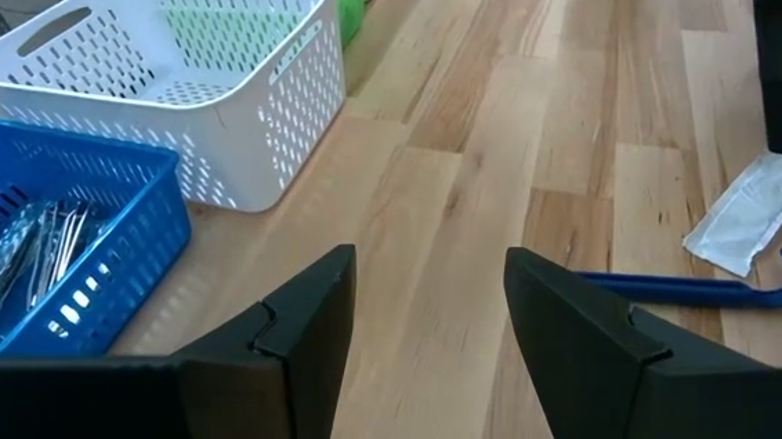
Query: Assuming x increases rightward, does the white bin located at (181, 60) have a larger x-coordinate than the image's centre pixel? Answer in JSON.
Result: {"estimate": "no"}
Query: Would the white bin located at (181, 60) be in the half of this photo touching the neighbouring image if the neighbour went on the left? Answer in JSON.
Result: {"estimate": "yes"}
